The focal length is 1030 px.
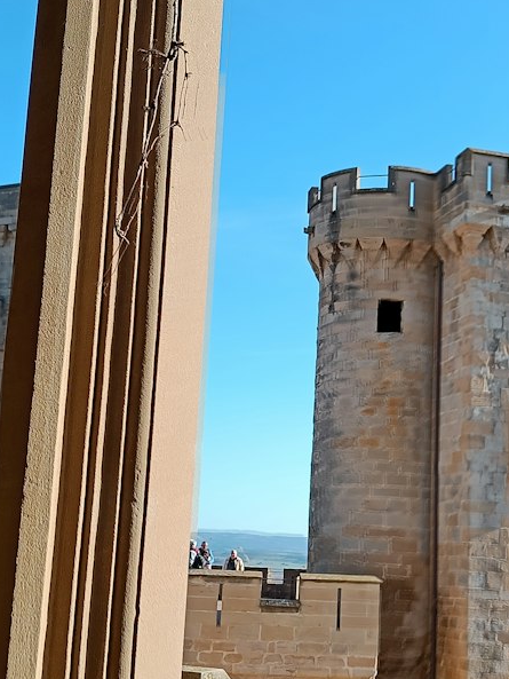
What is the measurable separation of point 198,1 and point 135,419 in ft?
2.39

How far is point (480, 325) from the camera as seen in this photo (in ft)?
40.6

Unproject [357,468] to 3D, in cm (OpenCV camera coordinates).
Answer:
(127, 159, 1271)

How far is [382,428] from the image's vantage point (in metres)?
12.8

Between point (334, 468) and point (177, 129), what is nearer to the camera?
point (177, 129)

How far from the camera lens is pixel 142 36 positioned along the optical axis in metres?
1.65

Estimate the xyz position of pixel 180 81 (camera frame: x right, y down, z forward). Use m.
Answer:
(-0.12, -0.42, 1.67)

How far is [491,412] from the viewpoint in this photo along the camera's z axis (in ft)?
39.8

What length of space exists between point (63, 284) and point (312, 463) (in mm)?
11973

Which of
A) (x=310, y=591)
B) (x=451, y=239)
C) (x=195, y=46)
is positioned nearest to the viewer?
(x=195, y=46)

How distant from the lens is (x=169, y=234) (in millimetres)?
1601

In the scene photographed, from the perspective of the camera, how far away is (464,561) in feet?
38.6

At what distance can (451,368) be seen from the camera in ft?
41.2

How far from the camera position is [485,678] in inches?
455

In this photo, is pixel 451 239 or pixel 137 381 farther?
pixel 451 239

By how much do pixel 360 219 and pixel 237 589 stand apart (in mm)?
5157

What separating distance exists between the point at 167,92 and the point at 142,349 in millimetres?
420

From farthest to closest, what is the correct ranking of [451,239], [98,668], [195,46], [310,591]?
[451,239], [310,591], [195,46], [98,668]

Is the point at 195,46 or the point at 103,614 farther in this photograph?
the point at 195,46

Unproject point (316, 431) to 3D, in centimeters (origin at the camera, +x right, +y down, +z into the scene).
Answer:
(80, 118, 1336)

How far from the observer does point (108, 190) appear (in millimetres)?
1596

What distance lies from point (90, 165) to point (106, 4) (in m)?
0.27

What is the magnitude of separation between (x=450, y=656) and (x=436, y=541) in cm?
133
